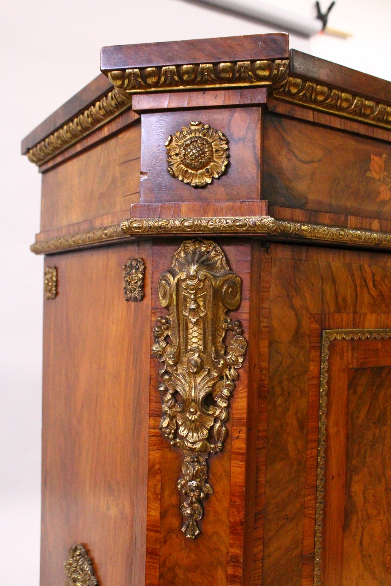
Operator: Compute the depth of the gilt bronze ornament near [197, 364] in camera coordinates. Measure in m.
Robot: 0.627 m
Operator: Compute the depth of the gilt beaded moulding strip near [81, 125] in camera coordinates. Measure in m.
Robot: 0.760 m
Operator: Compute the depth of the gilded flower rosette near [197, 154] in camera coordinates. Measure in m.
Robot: 0.628 m
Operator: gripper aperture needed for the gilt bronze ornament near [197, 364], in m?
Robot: 0.066 m
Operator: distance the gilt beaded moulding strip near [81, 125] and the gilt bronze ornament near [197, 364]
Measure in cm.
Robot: 27.0 cm
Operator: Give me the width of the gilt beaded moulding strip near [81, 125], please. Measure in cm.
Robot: 1.8 cm
